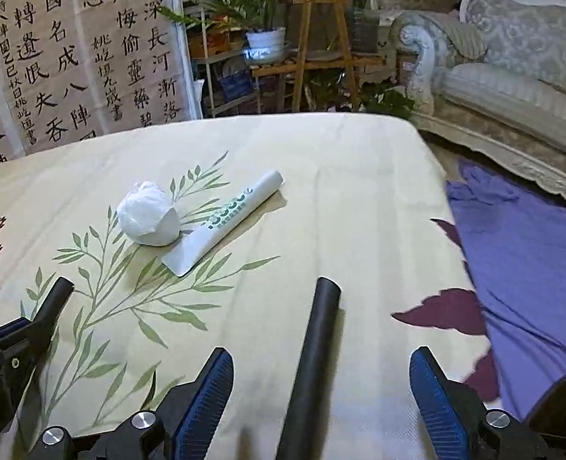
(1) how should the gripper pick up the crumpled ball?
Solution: gently, without squashing it
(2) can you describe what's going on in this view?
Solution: a table with a leaf-patterned covering has a crumpled ball, a tube-like item with writing on it and dark sticks on it, with parts of the gripper showing along the bottom. behind it there's a sheet of chinese characters, some potted plants and an ornate sofa. a cloth is spread out to the right of the table.
(3) Need depth of the purple cloth at (550, 267) from the camera.
Solution: About 0.891 m.
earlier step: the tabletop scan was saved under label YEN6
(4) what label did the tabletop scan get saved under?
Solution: the tabletop scan was saved under label YEN6.
(5) So how far away from us is pixel (512, 15) in this picture?
Solution: About 1.325 m.
(6) What's the distance from my viewpoint to the ornate pale sofa at (565, 83)?
Solution: About 1.216 m.
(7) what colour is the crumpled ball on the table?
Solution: white
